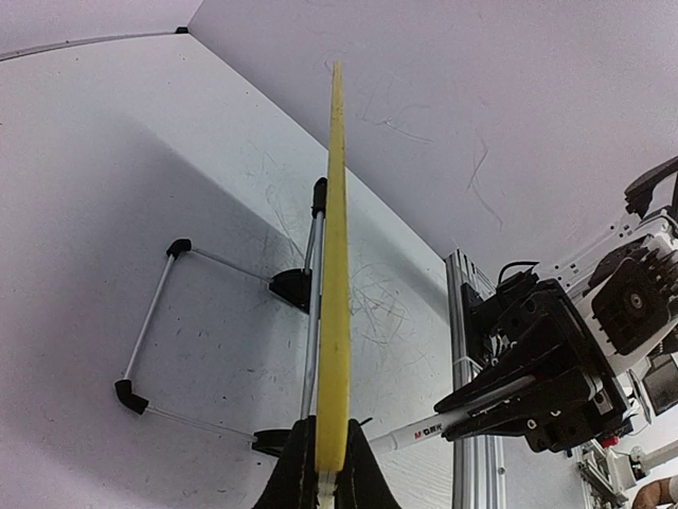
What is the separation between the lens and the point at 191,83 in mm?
482

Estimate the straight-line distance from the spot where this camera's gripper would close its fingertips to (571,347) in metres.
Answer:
0.15

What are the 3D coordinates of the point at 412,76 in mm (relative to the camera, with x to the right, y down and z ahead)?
(148, -307, 587)

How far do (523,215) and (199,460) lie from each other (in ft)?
2.33

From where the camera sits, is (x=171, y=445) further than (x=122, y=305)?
No

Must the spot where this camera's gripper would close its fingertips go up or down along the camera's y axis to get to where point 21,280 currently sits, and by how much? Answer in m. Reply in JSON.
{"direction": "up", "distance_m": 0.030}

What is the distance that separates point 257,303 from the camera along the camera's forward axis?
1.074 feet

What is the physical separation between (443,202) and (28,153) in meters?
0.68

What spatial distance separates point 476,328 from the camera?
58.2cm

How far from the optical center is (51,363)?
0.17 metres

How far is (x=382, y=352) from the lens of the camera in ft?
1.34

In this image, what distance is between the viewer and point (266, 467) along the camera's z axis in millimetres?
231

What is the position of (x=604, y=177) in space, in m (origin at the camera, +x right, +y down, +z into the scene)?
(0.563, -0.144, 0.583)

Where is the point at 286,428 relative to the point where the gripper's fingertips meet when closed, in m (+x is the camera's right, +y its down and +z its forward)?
(-0.035, 0.092, 0.168)

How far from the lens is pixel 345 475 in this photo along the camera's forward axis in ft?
0.21

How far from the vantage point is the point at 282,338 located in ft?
1.06

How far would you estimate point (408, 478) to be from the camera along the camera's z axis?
307 millimetres

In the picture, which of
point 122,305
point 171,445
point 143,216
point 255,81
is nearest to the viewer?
point 171,445

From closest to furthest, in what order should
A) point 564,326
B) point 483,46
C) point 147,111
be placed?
point 564,326 → point 147,111 → point 483,46

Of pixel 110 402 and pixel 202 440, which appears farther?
pixel 202 440

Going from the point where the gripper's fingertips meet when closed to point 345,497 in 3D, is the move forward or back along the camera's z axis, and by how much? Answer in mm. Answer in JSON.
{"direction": "back", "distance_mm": 33}

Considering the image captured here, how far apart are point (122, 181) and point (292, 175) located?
0.26 m

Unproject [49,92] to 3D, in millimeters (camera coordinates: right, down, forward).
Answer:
(-300, -166, 280)

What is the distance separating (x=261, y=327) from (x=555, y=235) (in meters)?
0.67

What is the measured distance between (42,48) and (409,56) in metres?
0.58

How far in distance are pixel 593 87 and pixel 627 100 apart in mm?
86

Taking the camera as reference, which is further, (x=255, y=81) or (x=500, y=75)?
(x=255, y=81)
